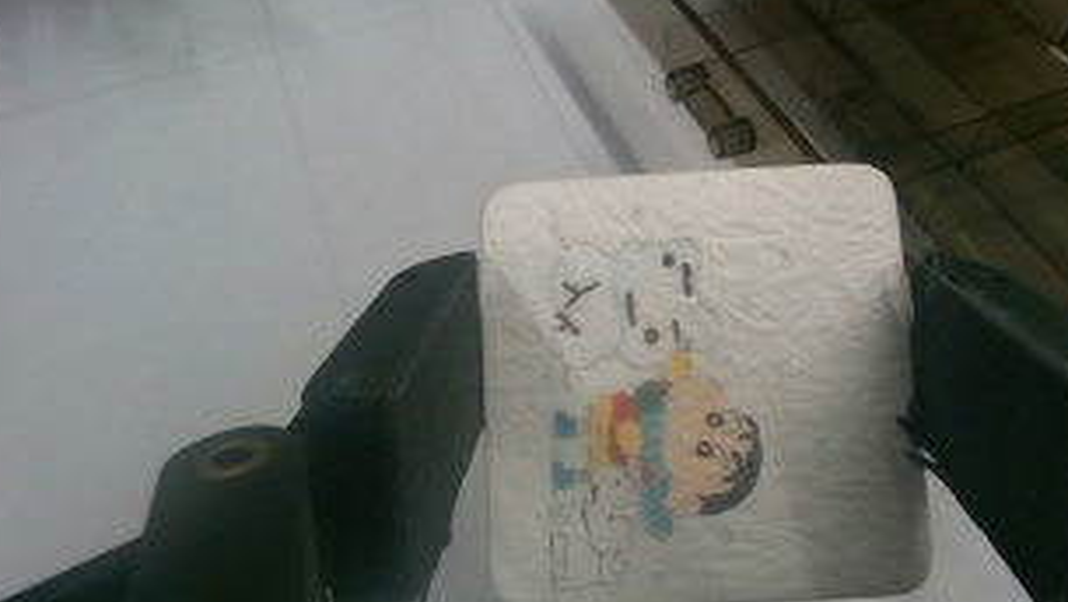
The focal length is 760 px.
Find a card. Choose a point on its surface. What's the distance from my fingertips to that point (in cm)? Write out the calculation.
Where the fingertips would meet: at (688, 323), depth ≈ 11.2 cm
Card: at (705, 477), depth ≈ 8.5 cm
Ahead = object depth − fingertip depth = 8.5 − 11.2 = -2.7 cm
Right of the fingertips ≈ 0.0 cm
Down from the fingertips ≈ 1.5 cm
Total distance = √(ahead² + right² + down²) = √((-2.7)² + 0.0² + 1.5²) = 3.1 cm
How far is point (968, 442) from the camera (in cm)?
7.9
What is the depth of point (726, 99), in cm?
20.7
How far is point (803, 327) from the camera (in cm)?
8.7
